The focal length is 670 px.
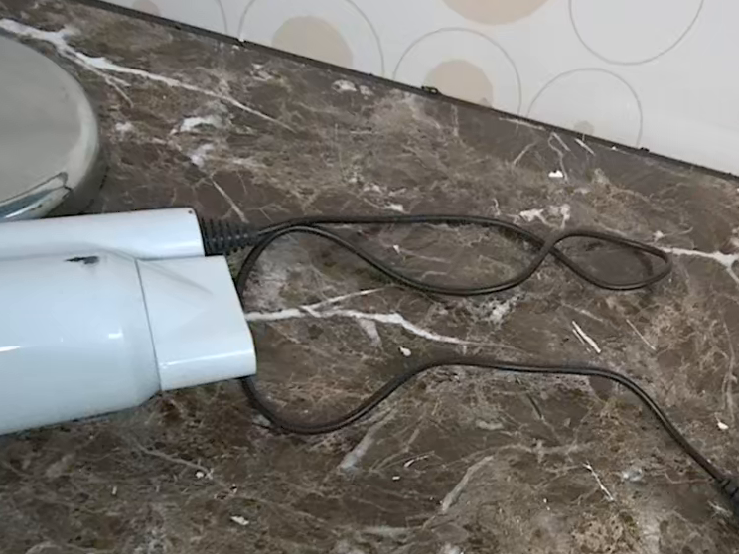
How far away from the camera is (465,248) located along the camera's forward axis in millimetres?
441

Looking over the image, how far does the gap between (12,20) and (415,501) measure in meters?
0.37

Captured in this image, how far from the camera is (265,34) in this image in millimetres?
556

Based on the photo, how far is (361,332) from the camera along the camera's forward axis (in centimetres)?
39.0

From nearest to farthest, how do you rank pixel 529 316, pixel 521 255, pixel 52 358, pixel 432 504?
pixel 52 358 < pixel 432 504 < pixel 529 316 < pixel 521 255

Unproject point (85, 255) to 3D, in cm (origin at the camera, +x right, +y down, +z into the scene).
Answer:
(-11.0, -0.5, 32.0)

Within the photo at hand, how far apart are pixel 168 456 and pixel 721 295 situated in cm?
37.2

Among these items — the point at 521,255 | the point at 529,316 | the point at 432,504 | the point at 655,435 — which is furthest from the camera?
the point at 521,255

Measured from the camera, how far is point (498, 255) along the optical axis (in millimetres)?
441

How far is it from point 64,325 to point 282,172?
18.7 cm

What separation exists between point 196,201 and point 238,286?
0.07 meters

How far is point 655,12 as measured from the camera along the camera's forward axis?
1.641 ft

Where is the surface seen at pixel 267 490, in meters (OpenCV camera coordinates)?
(-0.045, 0.096, 0.328)

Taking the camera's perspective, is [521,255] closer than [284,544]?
No

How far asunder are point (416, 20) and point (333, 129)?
0.12 m

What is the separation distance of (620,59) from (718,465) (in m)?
0.32

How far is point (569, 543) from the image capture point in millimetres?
324

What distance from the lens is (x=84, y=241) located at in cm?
35.8

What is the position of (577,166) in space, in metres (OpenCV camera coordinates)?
(0.163, -0.081, 0.512)

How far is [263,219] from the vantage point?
1.410 feet

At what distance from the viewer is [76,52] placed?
0.49m

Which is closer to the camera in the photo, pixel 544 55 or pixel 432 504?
pixel 432 504
